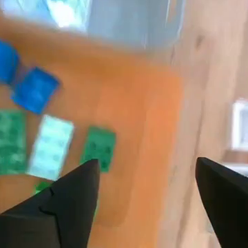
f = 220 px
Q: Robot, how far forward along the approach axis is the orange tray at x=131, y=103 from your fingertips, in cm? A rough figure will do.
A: 17 cm.
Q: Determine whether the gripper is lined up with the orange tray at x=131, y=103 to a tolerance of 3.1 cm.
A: Yes.
